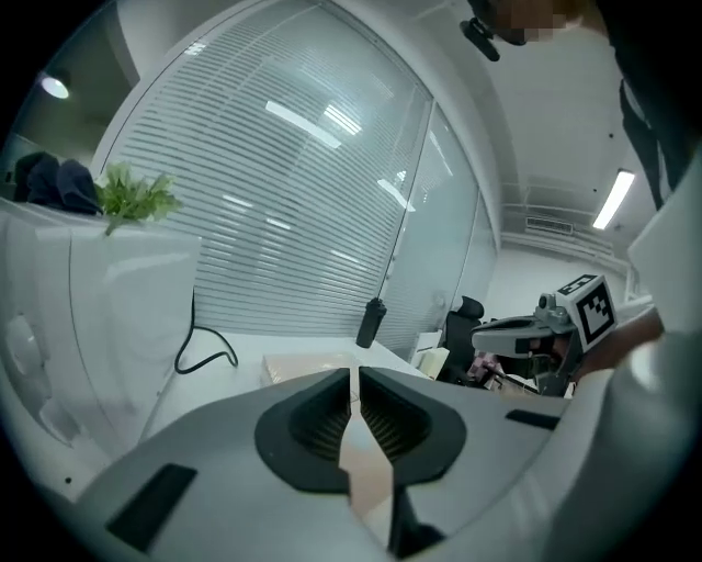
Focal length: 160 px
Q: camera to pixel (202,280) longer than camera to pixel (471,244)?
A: no
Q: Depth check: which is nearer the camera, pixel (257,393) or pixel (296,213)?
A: pixel (257,393)
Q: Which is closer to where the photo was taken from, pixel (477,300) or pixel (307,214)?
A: pixel (307,214)
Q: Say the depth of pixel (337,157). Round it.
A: 51 cm
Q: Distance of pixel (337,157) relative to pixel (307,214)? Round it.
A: 25 cm
